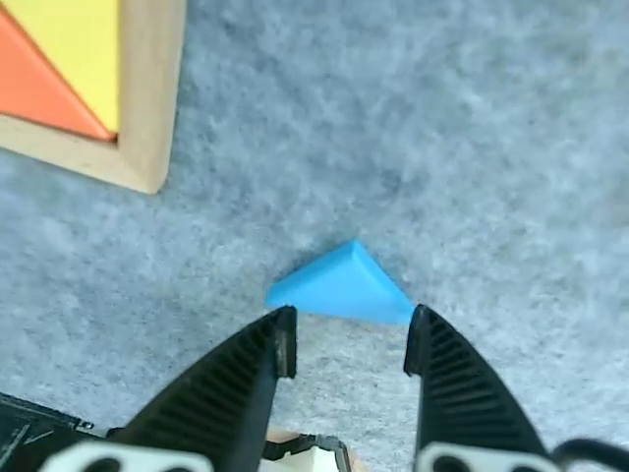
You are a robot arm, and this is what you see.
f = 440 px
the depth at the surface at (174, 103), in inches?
4.1in from the camera.

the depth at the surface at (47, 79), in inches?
3.9in from the camera.

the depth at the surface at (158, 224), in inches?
5.2in from the camera.

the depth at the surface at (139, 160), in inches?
4.3in from the camera.

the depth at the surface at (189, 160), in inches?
4.6in from the camera.

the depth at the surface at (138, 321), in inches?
6.2in from the camera.

